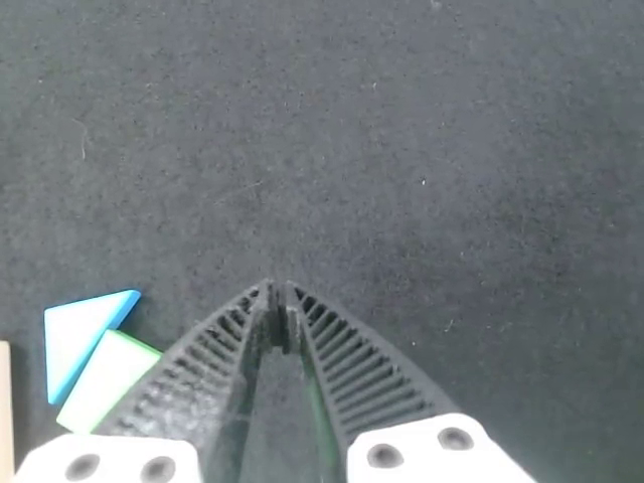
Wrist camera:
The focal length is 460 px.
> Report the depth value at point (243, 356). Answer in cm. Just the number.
10.1
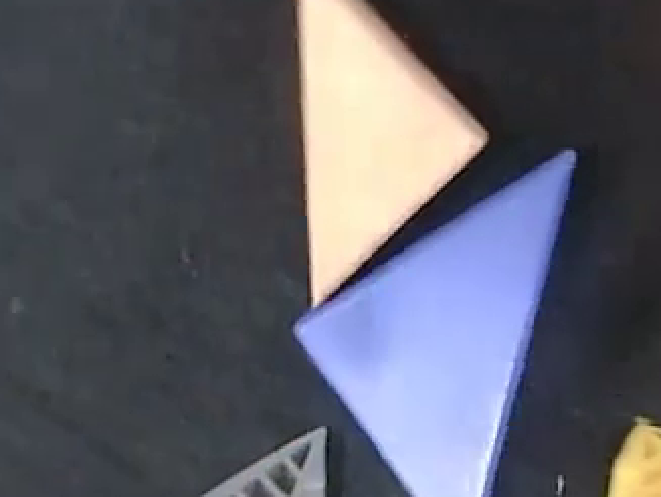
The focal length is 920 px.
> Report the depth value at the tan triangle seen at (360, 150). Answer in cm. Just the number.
13.1
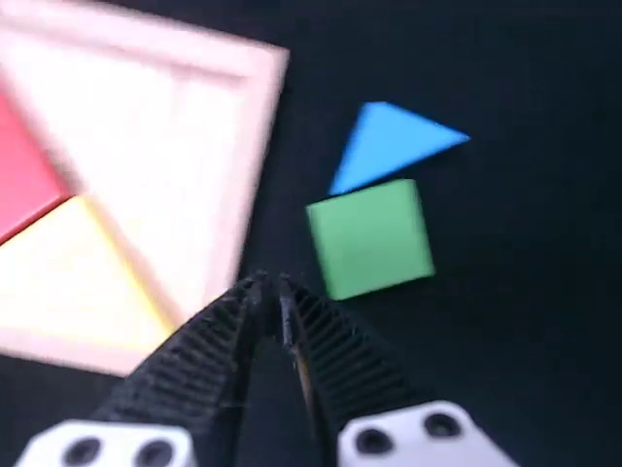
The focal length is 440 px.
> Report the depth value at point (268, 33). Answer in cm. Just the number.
15.8
